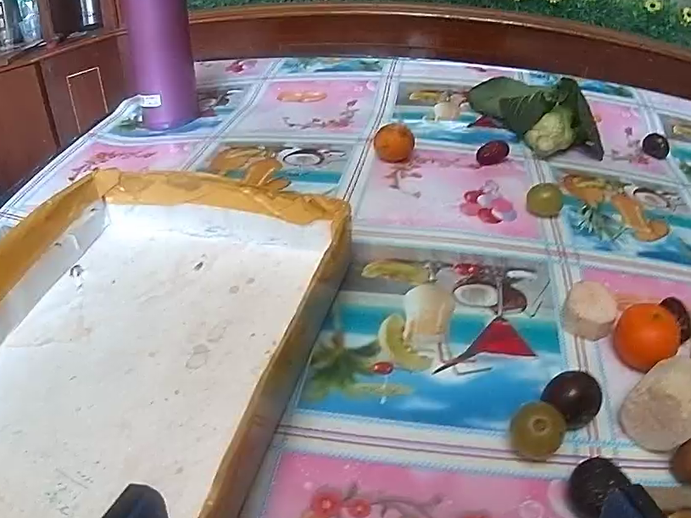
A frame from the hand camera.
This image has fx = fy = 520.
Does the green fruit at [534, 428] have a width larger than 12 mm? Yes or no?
yes
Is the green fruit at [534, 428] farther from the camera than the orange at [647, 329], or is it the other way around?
The orange, I'd say.
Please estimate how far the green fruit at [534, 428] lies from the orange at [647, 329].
I'd say 3.5 in.
